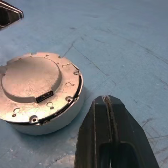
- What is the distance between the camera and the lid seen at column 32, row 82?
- 13.4 centimetres
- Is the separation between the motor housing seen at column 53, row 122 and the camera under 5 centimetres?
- No
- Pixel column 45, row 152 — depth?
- 13.6 centimetres
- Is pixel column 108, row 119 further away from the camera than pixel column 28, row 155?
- No
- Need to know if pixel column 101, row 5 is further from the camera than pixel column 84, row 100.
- Yes
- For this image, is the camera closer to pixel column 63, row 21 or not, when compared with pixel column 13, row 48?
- No
